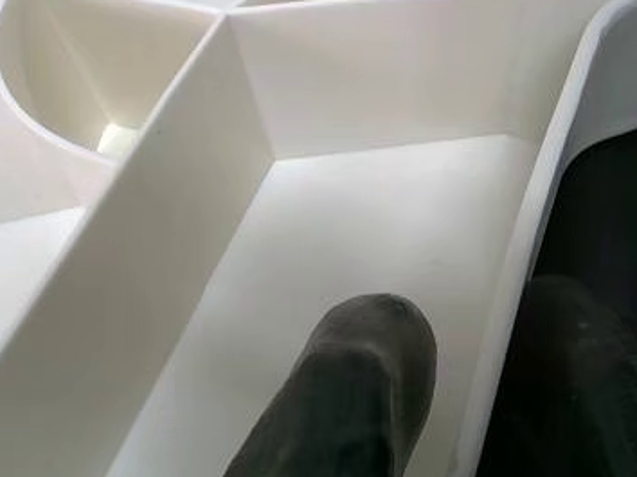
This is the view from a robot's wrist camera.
### Camera distance of pixel (98, 74)? Tell me briefly.
Roughly 147 mm.

### the depth at pixel (45, 182)? Answer in a sentence.
It's roughly 150 mm from the lens.

### Depth to pixel (367, 31), please. Answer in a sentence.
It's 128 mm away.

### What's the depth to pixel (574, 27)? Tell me briefly.
Roughly 112 mm.

### depth from camera for pixel (261, 40)
Answer in a sentence.
The depth is 133 mm.

### how far away is pixel (108, 17) from the camera in this shot
Tell me briefly.
Roughly 144 mm.

### What's the camera depth reading for pixel (245, 123)? Tell me briefly.
About 144 mm from the camera.

### Give an estimate of the distance between pixel (261, 40) and pixel (45, 182). Tell me briefly.
53 mm

